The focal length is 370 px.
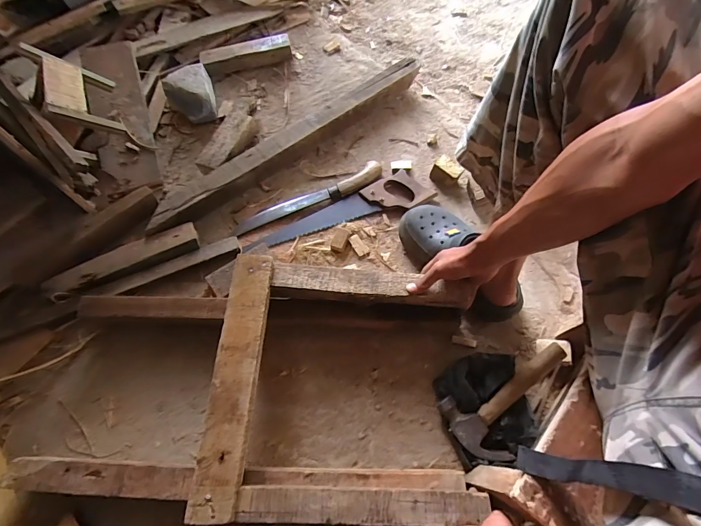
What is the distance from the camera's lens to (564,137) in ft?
1.274

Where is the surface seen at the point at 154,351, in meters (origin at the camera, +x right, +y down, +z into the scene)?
(-0.356, 0.160, 0.681)

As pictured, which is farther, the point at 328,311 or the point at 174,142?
the point at 174,142

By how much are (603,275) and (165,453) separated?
682 mm

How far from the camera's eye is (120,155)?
841 mm

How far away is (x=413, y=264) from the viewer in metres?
0.747

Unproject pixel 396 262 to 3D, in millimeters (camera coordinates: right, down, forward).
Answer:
(94, -1, 762)

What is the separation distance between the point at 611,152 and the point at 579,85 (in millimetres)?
89

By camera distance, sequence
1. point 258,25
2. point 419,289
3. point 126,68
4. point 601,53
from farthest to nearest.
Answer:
point 258,25
point 126,68
point 419,289
point 601,53

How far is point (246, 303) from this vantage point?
573 millimetres

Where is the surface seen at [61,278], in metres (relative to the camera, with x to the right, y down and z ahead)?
(-0.544, 0.029, 0.705)

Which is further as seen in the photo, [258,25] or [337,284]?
[258,25]

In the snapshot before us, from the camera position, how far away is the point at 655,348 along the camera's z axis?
0.326m

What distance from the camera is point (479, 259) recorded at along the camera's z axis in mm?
541

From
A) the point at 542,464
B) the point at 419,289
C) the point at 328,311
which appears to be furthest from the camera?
the point at 328,311

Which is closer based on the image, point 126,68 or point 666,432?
point 666,432

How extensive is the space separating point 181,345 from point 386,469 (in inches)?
16.41

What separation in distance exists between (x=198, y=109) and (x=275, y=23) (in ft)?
1.213

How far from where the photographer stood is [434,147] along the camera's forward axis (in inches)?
34.70

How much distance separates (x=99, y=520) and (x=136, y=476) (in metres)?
0.143

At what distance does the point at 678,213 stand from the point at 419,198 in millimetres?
515

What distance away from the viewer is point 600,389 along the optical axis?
15.43 inches

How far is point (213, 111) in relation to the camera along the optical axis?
89.8 centimetres
